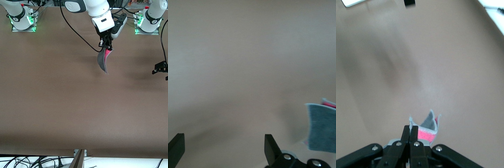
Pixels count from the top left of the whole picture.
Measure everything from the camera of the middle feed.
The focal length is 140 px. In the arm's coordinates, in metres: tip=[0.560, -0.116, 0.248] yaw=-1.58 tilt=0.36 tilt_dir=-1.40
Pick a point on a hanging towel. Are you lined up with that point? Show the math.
Hanging towel: at (325, 127)
Going straight down, the gripper lands at: (201, 105)
Offset right in the image ≈ 0.289 m
Offset up in the image ≈ -0.054 m
Image right, in the arm's axes = (cos(yaw), sin(yaw)) = (cos(-1.58), sin(-1.58)) = (-0.009, -1.000)
Image up, in the arm's axes = (-sin(yaw), cos(yaw)) = (1.000, -0.009)
Move = offset right · image right + offset up · image up = 0.289 · (-0.009, -1.000) + (-0.054) · (1.000, -0.009) = (-0.057, -0.289) m
New position = tip + move = (0.560, -0.116) + (-0.057, -0.289) = (0.503, -0.405) m
Length of the move = √((-0.057)² + (-0.289)²) = 0.295 m
Lined up (within 0.02 m)? 0.295 ≥ 0.02, so no
